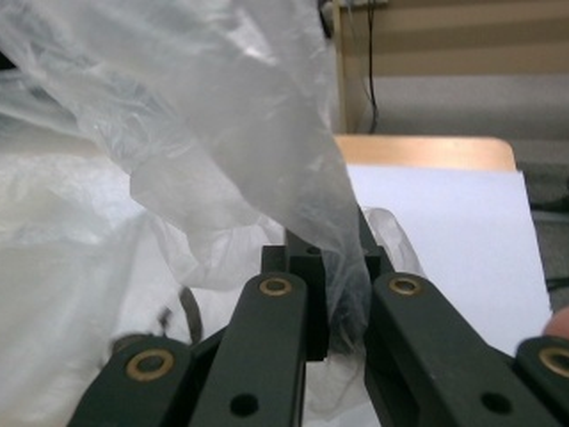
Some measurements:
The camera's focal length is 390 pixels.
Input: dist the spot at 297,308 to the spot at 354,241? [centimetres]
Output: approx 2.3 centimetres
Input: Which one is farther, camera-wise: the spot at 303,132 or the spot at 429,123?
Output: The spot at 429,123.
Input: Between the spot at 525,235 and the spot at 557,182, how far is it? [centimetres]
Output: The distance is about 135.7 centimetres.
